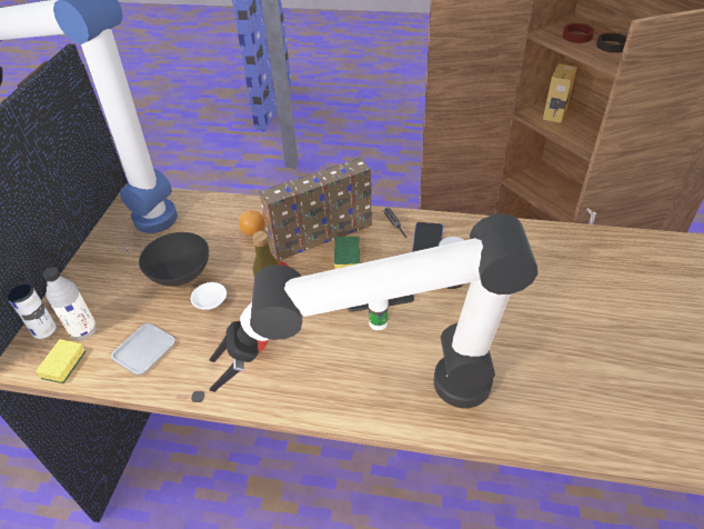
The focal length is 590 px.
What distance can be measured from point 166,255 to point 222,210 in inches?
8.85

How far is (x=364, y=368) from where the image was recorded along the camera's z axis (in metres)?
1.268

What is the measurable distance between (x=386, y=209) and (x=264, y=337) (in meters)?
0.676

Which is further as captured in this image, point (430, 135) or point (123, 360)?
point (430, 135)

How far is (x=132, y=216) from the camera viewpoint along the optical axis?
63.08 inches

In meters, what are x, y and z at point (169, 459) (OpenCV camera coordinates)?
(-0.600, 0.640, 1.947)

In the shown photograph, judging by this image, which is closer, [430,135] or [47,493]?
[47,493]

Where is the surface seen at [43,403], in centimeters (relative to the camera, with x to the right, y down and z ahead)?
(-77.6, 35.1, 149.3)

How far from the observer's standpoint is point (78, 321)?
1312 millimetres

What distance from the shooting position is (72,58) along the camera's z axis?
1.468 meters

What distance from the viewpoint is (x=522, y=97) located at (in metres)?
2.161

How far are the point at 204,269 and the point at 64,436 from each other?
609 millimetres

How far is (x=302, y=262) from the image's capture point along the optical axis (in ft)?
4.923

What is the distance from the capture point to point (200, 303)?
141.0cm

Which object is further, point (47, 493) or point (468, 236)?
point (47, 493)

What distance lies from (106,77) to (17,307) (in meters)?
0.534

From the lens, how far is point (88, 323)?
4.389 feet
